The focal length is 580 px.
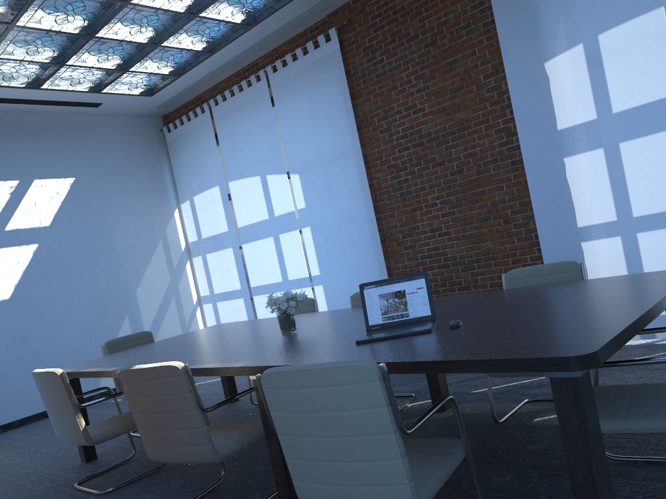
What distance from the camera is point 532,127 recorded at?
5197 mm

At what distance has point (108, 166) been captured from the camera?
843 cm

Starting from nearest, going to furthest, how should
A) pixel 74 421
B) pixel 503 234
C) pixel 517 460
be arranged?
pixel 517 460
pixel 74 421
pixel 503 234

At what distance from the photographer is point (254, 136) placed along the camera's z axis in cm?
769

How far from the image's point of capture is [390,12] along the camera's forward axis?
239 inches

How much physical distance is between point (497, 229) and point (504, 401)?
2083 mm

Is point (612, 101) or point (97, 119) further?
point (97, 119)

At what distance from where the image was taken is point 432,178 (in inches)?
239

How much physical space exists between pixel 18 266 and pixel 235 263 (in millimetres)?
2796

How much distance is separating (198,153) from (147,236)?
1.48 m

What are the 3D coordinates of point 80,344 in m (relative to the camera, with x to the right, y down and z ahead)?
(-3.41, 0.98, 7.80)

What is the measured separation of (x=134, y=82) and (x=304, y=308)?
13.5 feet

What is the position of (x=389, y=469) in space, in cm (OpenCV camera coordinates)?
(19, 67, 197)

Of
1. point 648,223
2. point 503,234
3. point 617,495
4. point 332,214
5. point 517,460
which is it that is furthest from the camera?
point 332,214

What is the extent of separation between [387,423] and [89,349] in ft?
22.7

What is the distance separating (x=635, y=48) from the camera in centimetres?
455

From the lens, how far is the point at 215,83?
26.8ft

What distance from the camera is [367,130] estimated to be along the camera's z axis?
652 centimetres

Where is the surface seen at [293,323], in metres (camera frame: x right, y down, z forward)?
(-0.27, 0.35, 3.97)

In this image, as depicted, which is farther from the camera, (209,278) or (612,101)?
(209,278)

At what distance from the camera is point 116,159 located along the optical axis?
8522 mm

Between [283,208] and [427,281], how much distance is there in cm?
467

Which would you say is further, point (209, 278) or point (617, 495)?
point (209, 278)
